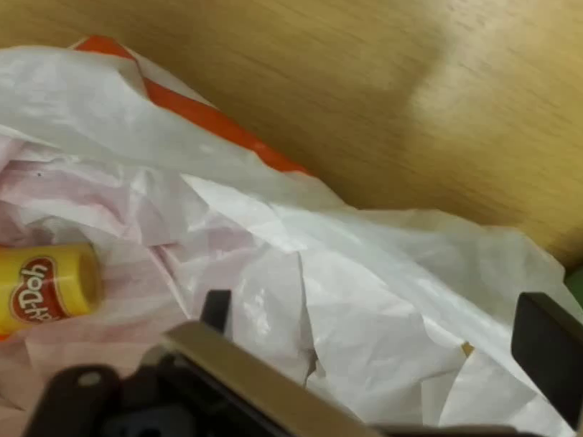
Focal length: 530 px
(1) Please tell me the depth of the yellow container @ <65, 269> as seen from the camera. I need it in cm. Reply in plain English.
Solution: Measured from the camera, the yellow container @ <65, 269> is 25.5cm away.
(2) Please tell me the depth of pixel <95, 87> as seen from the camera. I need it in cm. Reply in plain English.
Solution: Measured from the camera, pixel <95, 87> is 19.3cm away.
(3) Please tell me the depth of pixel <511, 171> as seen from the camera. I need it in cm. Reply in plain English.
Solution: Measured from the camera, pixel <511, 171> is 25.5cm away.
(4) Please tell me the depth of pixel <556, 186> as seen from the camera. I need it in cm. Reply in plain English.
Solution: Measured from the camera, pixel <556, 186> is 25.9cm away.
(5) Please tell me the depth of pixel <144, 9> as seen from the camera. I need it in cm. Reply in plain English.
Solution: Measured from the camera, pixel <144, 9> is 22.0cm away.
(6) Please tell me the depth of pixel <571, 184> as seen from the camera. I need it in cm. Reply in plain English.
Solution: Measured from the camera, pixel <571, 184> is 25.8cm away.
